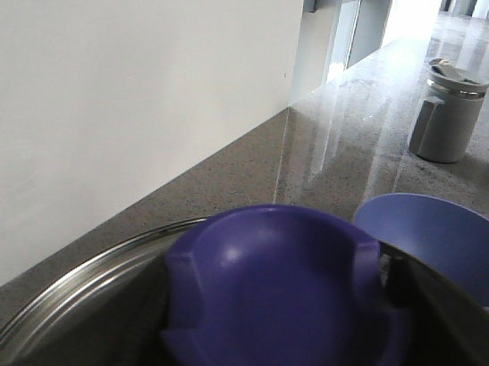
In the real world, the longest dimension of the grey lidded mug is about 0.150 meters.
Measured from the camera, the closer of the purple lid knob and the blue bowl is the purple lid knob.
